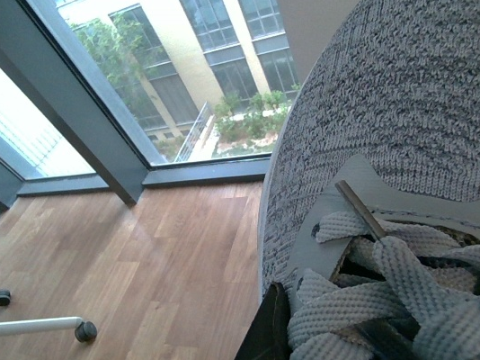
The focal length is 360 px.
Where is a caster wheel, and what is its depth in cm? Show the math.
Pixel: (85, 333)
Opposite edges: (74, 334), (96, 329)
Size in the image = sqrt((96 - 74)^2 + (334 - 329)^2) = 23 px
Physical size: about 5.9 cm
Distance = focal length * physical size / size in the image = 360 * 5.9 / 23 = 92.3 cm
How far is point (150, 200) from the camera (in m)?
1.356
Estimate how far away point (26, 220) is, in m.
1.609
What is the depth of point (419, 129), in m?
0.094
